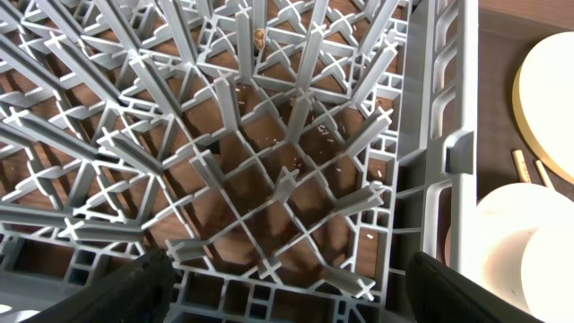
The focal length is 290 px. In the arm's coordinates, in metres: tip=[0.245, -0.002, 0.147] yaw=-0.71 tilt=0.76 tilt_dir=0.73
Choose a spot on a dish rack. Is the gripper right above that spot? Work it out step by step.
Dish rack: at (401, 66)
Where the gripper would land: (265, 255)
Gap right in the picture ≈ 0.131 m
Gap up in the picture ≈ 0.182 m
Picture right, in the arm's axes = (cos(yaw), sin(yaw)) = (cos(-0.71), sin(-0.71)) = (0.758, -0.652)
Picture up, in the arm's axes = (-sin(yaw), cos(yaw)) = (0.652, 0.758)
Move = gap right · picture right + gap up · picture up = 0.131 · (0.758, -0.652) + 0.182 · (0.652, 0.758) = (0.218, 0.053) m
New position = tip + move = (0.245, -0.002) + (0.218, 0.053) = (0.463, 0.051) m
Distance to move = √(0.218² + 0.053²) = 0.224 m
Lined up (within 0.02 m)? 0.224 ≥ 0.02, so no
